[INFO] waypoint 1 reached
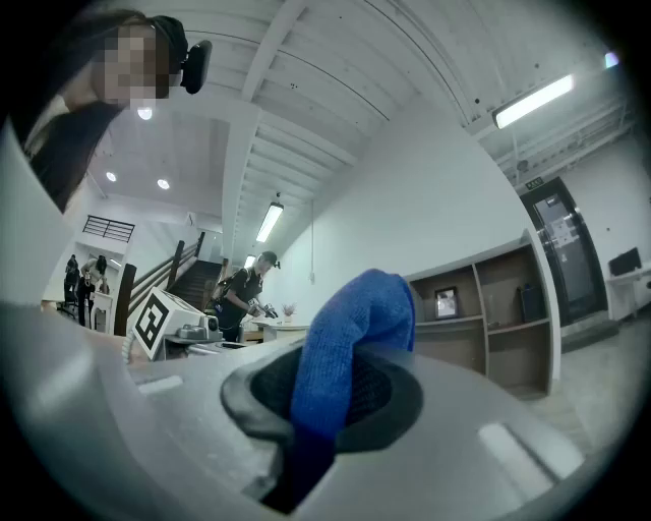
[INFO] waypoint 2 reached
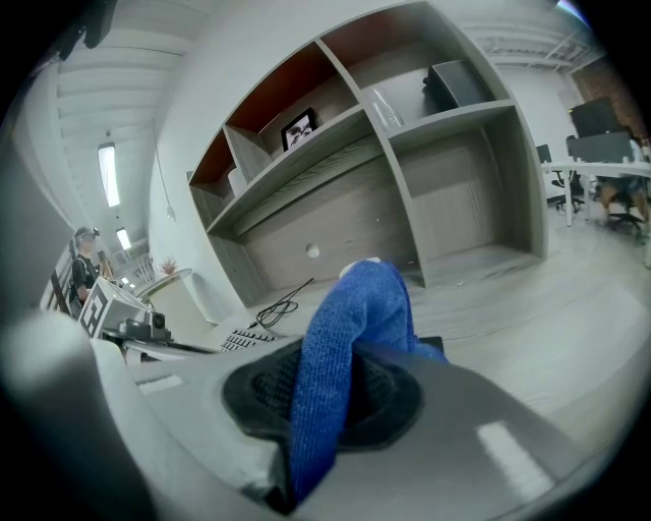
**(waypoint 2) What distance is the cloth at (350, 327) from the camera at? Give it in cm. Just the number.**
7.9

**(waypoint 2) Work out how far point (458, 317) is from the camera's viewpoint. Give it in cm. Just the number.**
16.7

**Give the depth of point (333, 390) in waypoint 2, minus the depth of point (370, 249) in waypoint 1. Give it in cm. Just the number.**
-115.1

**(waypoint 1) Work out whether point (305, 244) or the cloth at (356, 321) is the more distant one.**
point (305, 244)

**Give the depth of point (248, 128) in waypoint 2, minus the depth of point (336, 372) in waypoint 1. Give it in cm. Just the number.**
28.4

